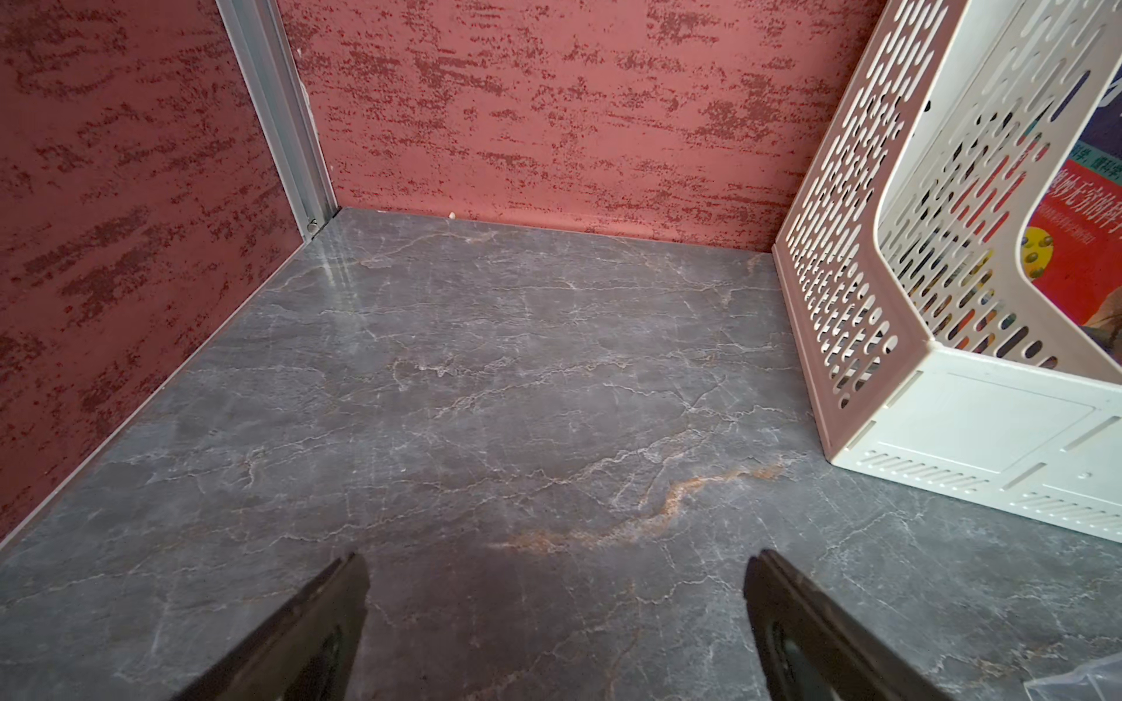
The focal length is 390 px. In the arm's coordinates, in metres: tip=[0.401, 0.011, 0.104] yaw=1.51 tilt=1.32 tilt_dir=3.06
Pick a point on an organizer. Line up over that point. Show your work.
Organizer: at (968, 392)
Going straight down, the gripper lands at: (537, 671)
Offset right in the picture ≈ 0.196 m
Offset up in the picture ≈ 0.087 m
Picture right, in the arm's axes = (cos(yaw), sin(yaw)) = (cos(1.51), sin(1.51)) = (0.061, 0.998)
Picture up, in the arm's axes = (-sin(yaw), cos(yaw)) = (-0.998, 0.061)
Move = offset right × picture right + offset up × picture up = 0.196 × (0.061, 0.998) + 0.087 × (-0.998, 0.061) = (-0.075, 0.201) m
New position = tip + move = (0.401, 0.011) + (-0.075, 0.201) = (0.326, 0.212) m
Distance to move = √((-0.075)² + 0.201²) = 0.215 m
Lined up before the move (within 0.02 m)? 0.215 ≥ 0.02, so no
